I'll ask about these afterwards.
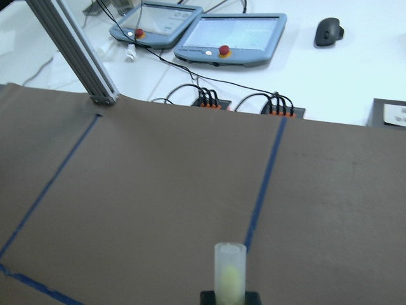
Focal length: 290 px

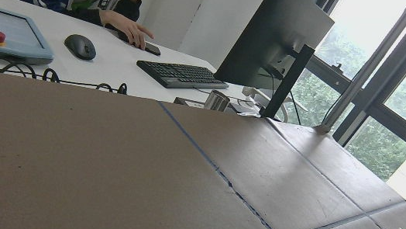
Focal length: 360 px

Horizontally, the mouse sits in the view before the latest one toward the right.
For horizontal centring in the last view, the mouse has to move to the right.
